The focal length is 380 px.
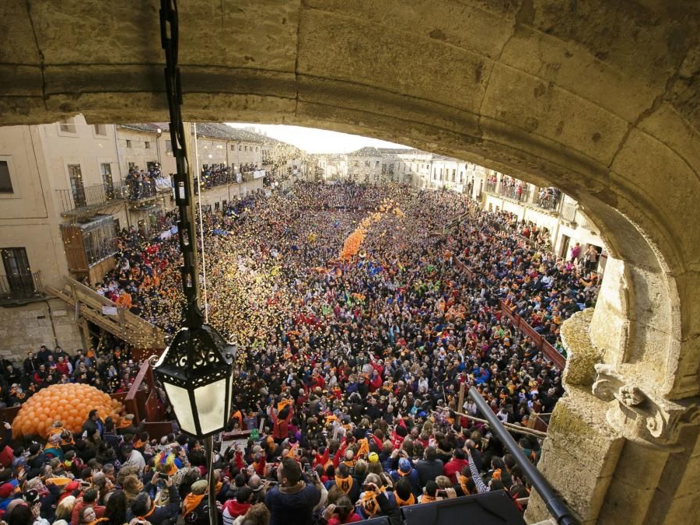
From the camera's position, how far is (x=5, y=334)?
11.8 m

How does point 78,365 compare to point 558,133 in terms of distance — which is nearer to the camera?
point 558,133

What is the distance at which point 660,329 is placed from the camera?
2.39 m

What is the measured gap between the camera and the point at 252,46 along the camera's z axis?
1621mm

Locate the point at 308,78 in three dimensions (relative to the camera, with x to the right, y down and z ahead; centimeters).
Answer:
(-19, -82, 171)

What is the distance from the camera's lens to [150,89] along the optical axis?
1.62 metres

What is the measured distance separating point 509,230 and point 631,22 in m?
23.4

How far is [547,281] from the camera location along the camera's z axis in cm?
1365

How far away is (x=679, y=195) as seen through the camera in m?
2.07

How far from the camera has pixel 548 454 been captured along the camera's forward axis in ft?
10.4

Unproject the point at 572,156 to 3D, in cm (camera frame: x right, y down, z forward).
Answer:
(109, -52, 190)

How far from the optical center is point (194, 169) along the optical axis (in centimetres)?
2328

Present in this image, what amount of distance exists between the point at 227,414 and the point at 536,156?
2.05 metres

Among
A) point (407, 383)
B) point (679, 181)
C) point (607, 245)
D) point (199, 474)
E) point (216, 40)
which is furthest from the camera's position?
point (407, 383)

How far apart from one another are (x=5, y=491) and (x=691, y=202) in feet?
23.2

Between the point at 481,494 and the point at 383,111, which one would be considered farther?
the point at 481,494

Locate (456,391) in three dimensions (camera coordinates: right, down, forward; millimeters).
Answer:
(2374, 2898, 8672)

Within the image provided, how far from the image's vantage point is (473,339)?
1047 centimetres

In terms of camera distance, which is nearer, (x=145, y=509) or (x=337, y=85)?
(x=337, y=85)

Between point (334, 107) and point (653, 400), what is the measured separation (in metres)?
2.56

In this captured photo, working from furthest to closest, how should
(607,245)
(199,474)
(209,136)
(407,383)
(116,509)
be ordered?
(209,136)
(407,383)
(199,474)
(116,509)
(607,245)

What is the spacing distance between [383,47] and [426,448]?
4953mm

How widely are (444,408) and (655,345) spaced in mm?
5308
